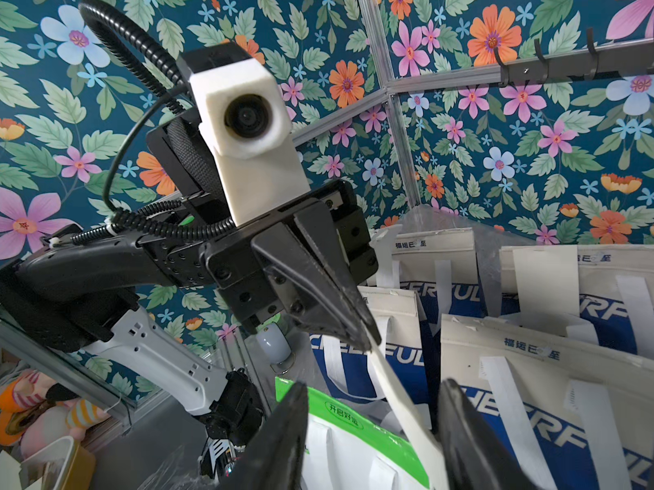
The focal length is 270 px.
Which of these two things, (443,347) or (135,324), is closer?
(443,347)

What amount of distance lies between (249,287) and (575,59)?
1.981 feet

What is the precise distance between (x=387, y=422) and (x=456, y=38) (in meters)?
0.709

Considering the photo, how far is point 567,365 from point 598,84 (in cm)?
47.1

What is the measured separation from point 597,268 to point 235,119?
0.416 metres

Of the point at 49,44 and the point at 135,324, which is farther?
the point at 49,44

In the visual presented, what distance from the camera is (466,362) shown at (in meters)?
0.304

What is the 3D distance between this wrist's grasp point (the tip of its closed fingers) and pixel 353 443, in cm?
23.9

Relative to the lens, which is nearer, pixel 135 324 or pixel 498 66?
pixel 135 324

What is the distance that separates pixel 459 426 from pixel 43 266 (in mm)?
417

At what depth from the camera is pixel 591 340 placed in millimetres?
243

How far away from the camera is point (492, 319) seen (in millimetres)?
283

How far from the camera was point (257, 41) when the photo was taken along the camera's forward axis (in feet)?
2.129

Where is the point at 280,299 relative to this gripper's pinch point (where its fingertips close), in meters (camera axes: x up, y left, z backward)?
(0.022, 0.037, -0.053)

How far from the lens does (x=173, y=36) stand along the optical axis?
1.939ft

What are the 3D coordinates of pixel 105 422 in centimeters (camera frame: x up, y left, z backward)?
(-42.1, 55.5, -80.1)

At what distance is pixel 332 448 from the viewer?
0.313 m

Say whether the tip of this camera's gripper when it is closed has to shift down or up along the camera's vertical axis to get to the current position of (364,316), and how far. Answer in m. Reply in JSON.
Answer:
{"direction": "up", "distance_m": 0.020}

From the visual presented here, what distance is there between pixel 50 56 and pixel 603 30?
0.919 m

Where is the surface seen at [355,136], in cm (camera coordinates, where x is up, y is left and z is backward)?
(31.0, -9.3, -83.1)

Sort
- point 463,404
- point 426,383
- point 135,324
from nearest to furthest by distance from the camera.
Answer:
point 463,404 → point 426,383 → point 135,324

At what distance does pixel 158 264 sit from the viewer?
0.906 feet

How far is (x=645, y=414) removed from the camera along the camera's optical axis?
0.203 metres

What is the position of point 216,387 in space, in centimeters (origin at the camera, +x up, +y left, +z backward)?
(-23.3, 18.9, -52.2)

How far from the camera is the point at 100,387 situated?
763 mm

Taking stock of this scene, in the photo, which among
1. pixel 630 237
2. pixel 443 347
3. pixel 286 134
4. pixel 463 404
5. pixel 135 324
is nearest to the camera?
pixel 463 404

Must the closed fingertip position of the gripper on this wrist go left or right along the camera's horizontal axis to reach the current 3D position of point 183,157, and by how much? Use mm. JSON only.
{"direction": "left", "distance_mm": 114}
